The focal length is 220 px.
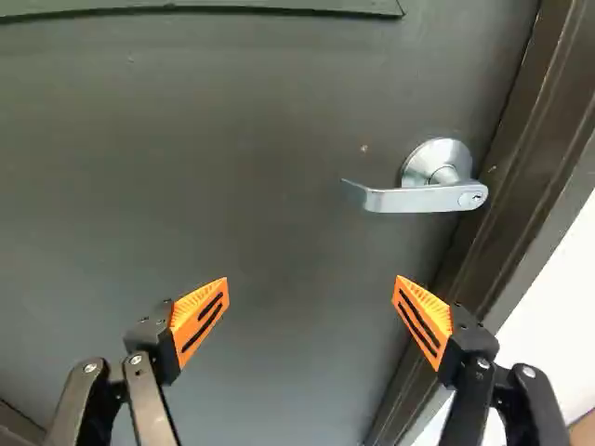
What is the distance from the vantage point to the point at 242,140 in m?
0.237

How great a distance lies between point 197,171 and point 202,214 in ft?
0.175

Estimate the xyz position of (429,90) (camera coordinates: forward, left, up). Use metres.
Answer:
(0.227, -0.130, 0.148)

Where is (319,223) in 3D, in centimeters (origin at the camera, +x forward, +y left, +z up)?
(29.6, -1.9, 1.2)

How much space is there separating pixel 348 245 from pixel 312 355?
0.871 ft

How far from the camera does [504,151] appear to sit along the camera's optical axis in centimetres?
24.3

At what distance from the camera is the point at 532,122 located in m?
0.212

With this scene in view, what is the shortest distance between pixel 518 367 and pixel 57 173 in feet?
1.366

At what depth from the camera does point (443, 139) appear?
0.247m

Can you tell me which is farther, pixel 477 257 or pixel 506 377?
pixel 477 257

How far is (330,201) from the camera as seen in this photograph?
28.1 cm

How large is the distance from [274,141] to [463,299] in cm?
33.8

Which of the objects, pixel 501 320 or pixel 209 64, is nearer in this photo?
pixel 209 64

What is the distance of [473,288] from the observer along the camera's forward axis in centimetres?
30.1

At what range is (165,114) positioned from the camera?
219 mm

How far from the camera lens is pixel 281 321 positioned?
0.385 metres

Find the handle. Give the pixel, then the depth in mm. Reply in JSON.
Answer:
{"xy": [418, 194], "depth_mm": 211}

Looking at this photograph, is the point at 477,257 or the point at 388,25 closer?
the point at 388,25
